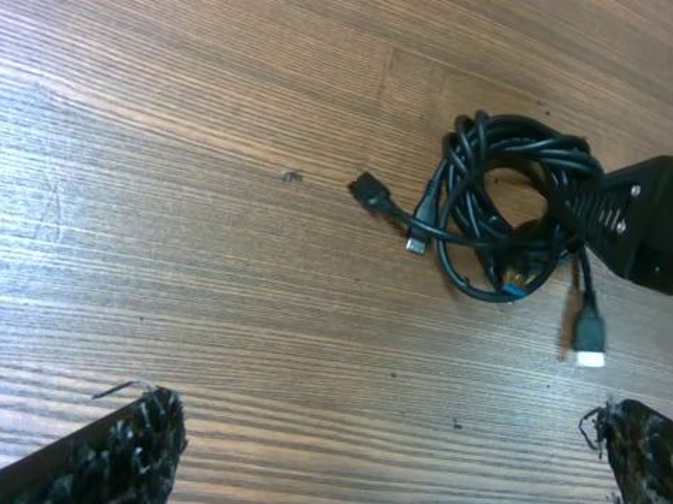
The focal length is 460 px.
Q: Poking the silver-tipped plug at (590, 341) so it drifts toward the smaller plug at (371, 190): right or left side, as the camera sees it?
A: right
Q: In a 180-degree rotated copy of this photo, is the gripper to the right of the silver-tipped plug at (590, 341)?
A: yes
